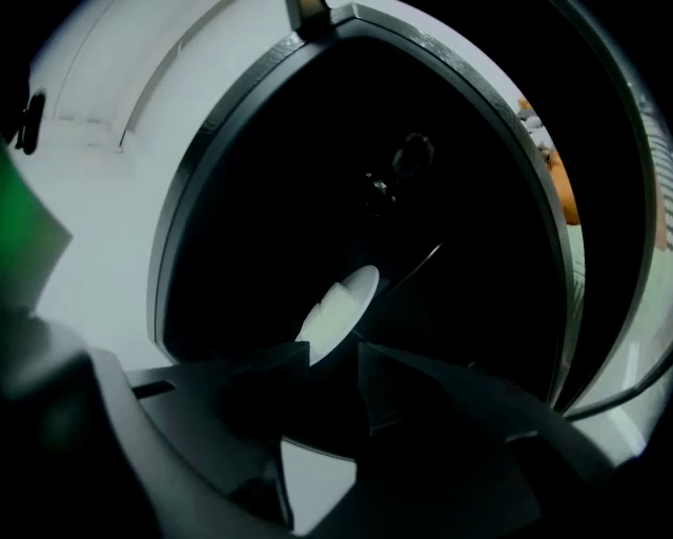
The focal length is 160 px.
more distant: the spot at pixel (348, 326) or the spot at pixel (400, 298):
The spot at pixel (400, 298).
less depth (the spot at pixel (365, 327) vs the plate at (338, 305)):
The plate at (338, 305).
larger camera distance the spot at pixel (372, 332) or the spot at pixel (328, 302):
The spot at pixel (372, 332).
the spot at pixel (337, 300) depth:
7 inches.
